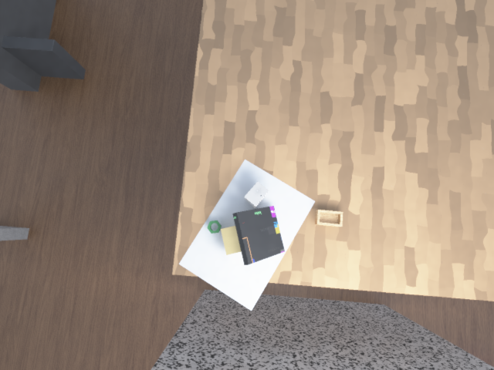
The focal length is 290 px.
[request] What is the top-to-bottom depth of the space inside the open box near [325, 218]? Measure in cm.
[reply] 2.5
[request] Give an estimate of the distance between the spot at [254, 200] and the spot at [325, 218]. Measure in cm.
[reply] 24.4
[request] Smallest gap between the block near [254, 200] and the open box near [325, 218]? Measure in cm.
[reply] 16.4
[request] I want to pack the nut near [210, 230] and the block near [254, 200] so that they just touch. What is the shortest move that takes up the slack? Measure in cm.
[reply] 11.0
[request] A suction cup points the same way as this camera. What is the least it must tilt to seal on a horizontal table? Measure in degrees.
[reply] 8
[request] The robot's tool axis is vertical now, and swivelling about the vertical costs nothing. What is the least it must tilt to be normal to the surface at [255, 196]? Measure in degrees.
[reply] 3
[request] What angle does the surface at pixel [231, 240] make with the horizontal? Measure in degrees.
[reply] 0
